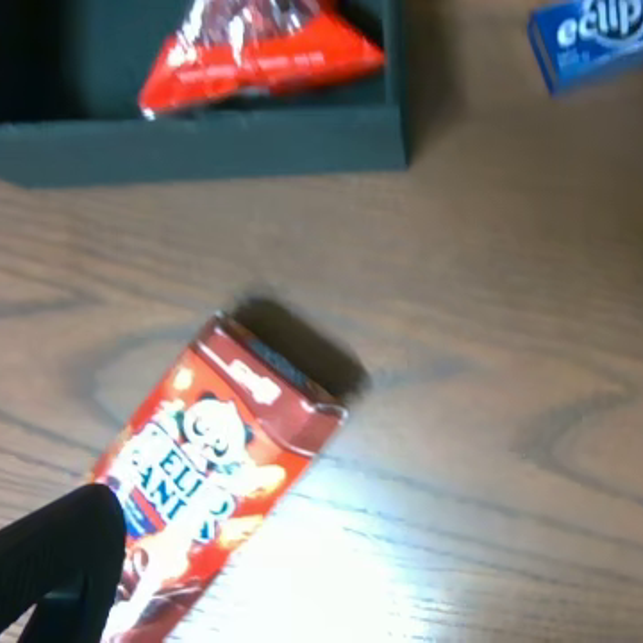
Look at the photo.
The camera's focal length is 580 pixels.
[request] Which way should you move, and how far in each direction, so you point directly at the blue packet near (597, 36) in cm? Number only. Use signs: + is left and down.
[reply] -9.0, -7.9
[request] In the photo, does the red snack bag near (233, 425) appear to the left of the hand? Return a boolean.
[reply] True
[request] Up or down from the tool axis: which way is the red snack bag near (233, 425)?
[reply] down
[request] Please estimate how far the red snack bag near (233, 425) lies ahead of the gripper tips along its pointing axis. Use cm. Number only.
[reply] 13.5
